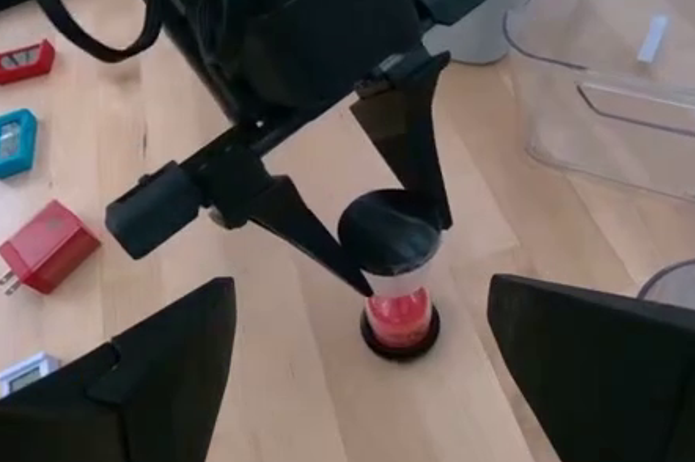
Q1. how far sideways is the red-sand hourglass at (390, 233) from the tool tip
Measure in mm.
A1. The side-to-side move that centers the gripper on the red-sand hourglass at (390, 233) is 20 mm right.

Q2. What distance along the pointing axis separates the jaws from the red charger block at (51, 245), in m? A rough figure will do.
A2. Moving straight along its axis, the tool tip reaches the level of the red charger block at (51, 245) after 0.24 m.

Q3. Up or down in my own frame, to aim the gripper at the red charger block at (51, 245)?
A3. For pointing at the red charger block at (51, 245), the required vertical shift in the gripper frame is down.

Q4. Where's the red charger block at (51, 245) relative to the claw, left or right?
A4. To grasp the red charger block at (51, 245), the jaws have to slide left.

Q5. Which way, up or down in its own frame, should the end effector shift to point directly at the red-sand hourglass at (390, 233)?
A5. To aim directly at the red-sand hourglass at (390, 233), the end effector must shift, in its own frame, down.

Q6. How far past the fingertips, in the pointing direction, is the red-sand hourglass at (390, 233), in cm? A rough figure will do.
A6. Along the tool axis, the red-sand hourglass at (390, 233) sits beyond the tool tip by 11 cm.

